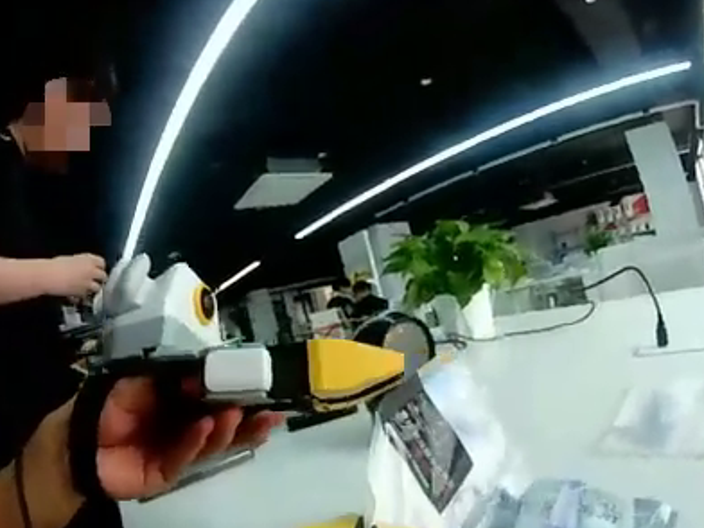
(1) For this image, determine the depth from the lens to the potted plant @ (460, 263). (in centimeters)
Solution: 87.1 cm.
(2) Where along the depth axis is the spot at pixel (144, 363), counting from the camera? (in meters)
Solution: 0.183 m.
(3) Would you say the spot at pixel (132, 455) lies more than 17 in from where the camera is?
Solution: No.
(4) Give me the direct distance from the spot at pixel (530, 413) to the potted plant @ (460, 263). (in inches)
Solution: 22.2 in.
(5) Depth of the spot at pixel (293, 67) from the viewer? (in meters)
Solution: 2.631 m.
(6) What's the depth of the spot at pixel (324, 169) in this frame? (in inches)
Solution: 166.4 in.
